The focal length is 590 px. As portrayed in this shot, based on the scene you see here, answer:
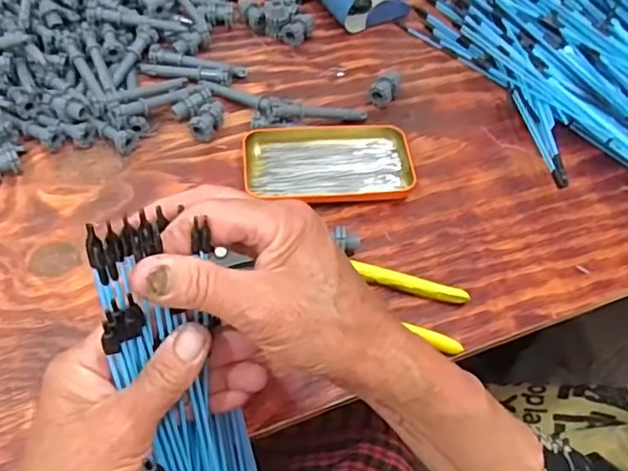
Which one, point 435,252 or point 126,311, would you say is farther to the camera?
point 435,252

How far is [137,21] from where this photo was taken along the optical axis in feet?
1.930

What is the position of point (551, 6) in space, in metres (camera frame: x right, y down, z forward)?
(0.241, -0.233, 0.602)

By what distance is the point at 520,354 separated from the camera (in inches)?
46.19

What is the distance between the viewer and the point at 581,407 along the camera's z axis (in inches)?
32.18

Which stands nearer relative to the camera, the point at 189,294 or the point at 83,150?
the point at 189,294

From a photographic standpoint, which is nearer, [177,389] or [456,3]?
[177,389]

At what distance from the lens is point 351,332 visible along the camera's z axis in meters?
0.270

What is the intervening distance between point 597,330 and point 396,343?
3.390 ft

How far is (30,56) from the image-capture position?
21.44 inches

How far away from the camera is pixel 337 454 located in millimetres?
626

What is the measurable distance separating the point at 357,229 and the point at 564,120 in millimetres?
236

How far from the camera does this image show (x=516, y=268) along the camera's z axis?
489 mm

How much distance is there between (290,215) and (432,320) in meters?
0.216

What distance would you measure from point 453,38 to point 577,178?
20.6cm

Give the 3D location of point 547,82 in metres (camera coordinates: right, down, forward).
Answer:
(0.227, -0.149, 0.577)

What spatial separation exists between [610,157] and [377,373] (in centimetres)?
40.0

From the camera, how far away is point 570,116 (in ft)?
1.839

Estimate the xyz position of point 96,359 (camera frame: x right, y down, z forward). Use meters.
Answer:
(-0.104, 0.059, 0.283)

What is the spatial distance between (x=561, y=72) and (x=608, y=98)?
5.0 cm

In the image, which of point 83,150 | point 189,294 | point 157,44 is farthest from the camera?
point 157,44

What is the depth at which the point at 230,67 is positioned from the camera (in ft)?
1.922

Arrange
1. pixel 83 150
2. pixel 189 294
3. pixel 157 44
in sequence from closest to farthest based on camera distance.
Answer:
pixel 189 294, pixel 83 150, pixel 157 44
